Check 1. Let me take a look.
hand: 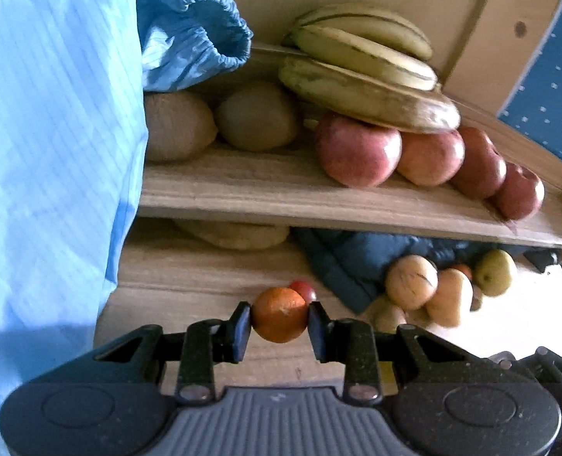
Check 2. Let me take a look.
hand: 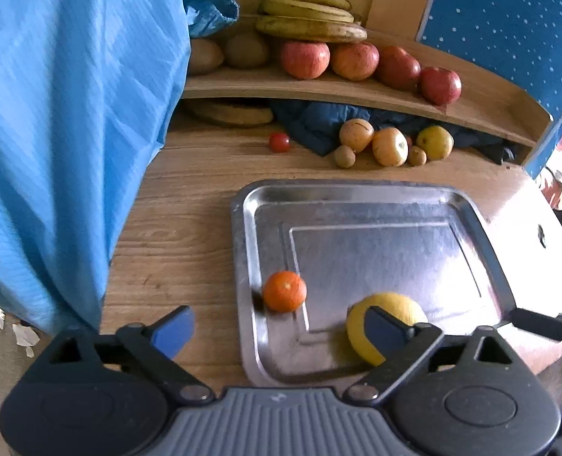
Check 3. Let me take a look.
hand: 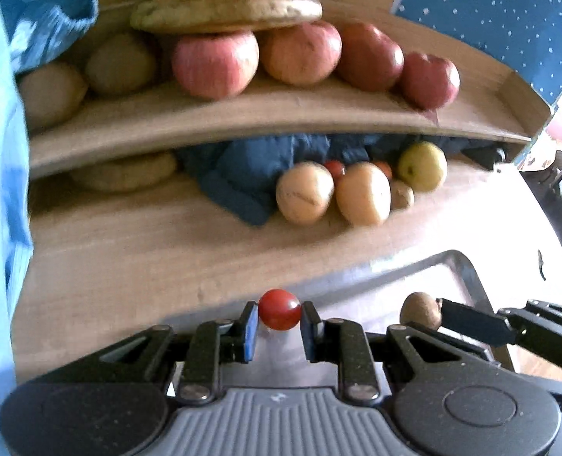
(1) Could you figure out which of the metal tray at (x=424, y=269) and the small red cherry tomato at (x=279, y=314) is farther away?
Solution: the metal tray
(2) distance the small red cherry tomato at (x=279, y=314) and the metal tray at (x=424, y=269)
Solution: 6.5 in
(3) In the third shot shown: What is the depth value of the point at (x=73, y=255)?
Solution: 7.2 in
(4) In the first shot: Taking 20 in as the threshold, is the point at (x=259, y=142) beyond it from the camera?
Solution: no
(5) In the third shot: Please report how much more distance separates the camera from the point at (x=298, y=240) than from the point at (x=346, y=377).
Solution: 6.5 in
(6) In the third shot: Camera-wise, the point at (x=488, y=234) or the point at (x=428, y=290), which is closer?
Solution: the point at (x=428, y=290)
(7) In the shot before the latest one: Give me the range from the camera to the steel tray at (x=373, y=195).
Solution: 12.2 in
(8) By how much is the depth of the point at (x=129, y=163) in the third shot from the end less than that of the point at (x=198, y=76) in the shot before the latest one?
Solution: 6.9 in
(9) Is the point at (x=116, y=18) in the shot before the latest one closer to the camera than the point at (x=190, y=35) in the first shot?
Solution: no
